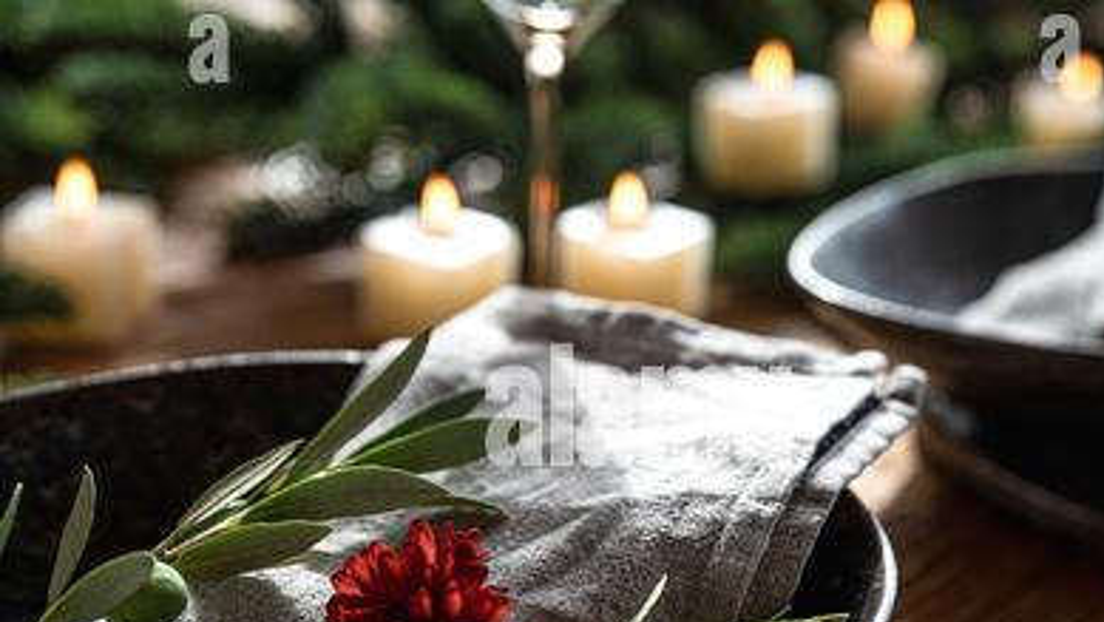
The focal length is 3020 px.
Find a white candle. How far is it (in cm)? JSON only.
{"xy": [432, 262], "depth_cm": 107.3}
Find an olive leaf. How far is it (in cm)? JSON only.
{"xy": [353, 495], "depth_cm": 68.9}
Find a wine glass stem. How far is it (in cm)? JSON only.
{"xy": [543, 151], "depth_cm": 107.6}
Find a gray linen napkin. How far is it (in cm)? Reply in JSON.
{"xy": [634, 504], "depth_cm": 70.9}
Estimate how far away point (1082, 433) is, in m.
0.920
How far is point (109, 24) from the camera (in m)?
1.206
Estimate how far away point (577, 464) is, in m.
0.733
